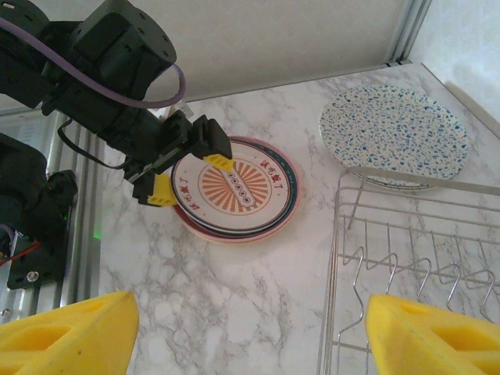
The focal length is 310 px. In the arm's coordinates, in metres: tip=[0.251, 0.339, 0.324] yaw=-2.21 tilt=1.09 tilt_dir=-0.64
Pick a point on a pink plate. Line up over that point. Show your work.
Pink plate: pixel (248, 237)
Spot straight below the gripper: below the picture
Offset right in the picture ~ -0.005 m
Offset up in the picture ~ 0.176 m
Picture right, in the arm's axes = (cos(yaw), sin(yaw)) = (cos(-2.21), sin(-2.21)) = (-0.597, -0.803)
Picture up, in the arm's axes = (-sin(yaw), cos(yaw)) = (0.803, -0.597)
Move = offset right * picture right + offset up * picture up = -0.005 * (-0.597, -0.803) + 0.176 * (0.803, -0.597) = (0.144, -0.101) m
New position = tip + move = (0.251, 0.339) + (0.144, -0.101) = (0.395, 0.238) m
Length of the move = sqrt(0.144**2 + (-0.101)**2) = 0.176 m
Lined up already (within 0.02 m)? 0.176 >= 0.02, so no
